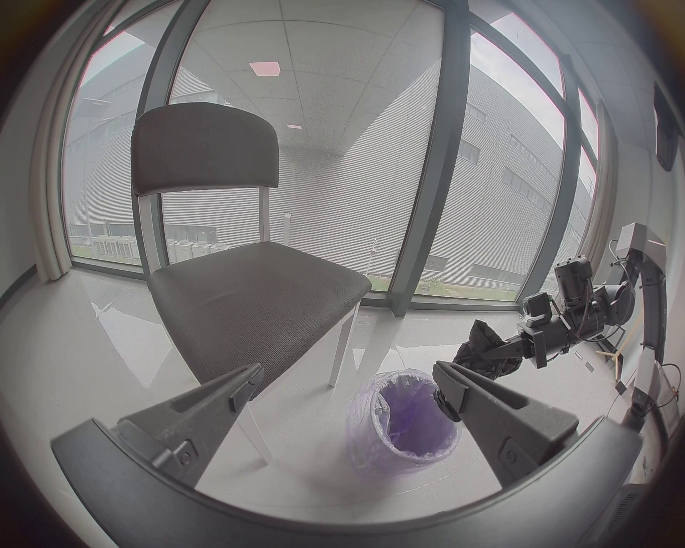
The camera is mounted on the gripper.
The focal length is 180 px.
How far does point x=416, y=391 lie from the point of view of this shot in meters?
0.423 m
point x=230, y=256 vs point x=480, y=363, which is further away
point x=230, y=256
Tell me the distance between point x=230, y=256 and point x=196, y=362. (in meters)
0.303 m
Range to point x=196, y=362 in meters?
0.175 m
Estimate depth: point x=389, y=389. (in meters)
0.418 m
